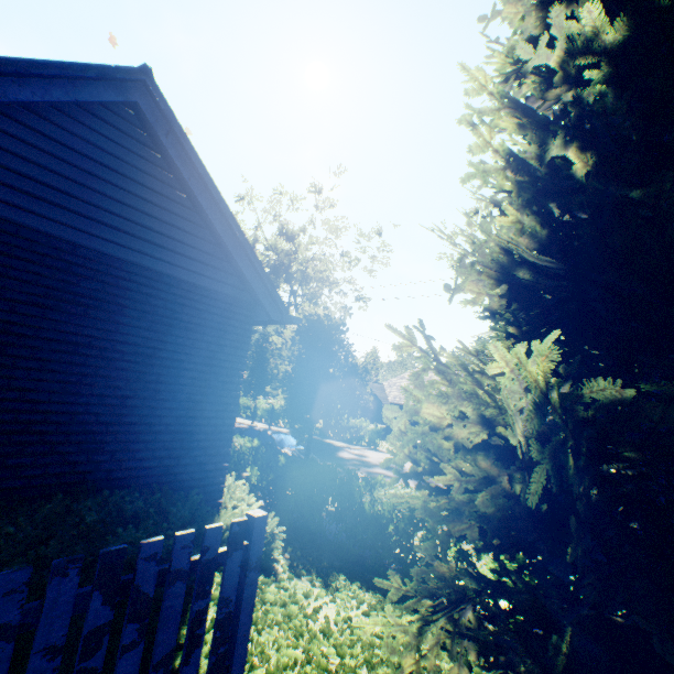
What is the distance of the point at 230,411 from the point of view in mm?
5921

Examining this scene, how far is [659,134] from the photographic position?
3390 mm

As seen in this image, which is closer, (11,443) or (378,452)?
(11,443)

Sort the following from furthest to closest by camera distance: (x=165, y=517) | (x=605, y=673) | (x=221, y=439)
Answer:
1. (x=221, y=439)
2. (x=165, y=517)
3. (x=605, y=673)

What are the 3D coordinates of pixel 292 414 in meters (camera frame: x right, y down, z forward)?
(-1.64, 2.85, 12.95)

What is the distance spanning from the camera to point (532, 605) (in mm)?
2518

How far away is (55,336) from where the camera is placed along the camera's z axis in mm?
4118

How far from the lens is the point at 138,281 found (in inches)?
189

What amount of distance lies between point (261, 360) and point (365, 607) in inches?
1045

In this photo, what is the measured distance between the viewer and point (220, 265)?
5.77m

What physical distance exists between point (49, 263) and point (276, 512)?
7.43 m

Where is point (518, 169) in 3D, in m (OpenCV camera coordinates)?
(2.07, -1.92, 4.02)

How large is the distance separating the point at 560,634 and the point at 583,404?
1802 millimetres

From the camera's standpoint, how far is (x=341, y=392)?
13.1 meters

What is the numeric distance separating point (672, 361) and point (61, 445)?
6.18m

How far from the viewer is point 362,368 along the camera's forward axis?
13.6 metres

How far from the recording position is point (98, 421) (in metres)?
4.45

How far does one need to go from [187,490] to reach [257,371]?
84.3 ft

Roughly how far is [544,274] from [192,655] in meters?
4.43

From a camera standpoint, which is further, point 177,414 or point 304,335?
point 304,335

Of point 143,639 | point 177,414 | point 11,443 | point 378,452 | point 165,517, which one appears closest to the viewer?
point 143,639

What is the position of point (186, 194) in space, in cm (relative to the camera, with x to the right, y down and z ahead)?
(-225, -213, 529)

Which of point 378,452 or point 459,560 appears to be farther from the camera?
point 378,452
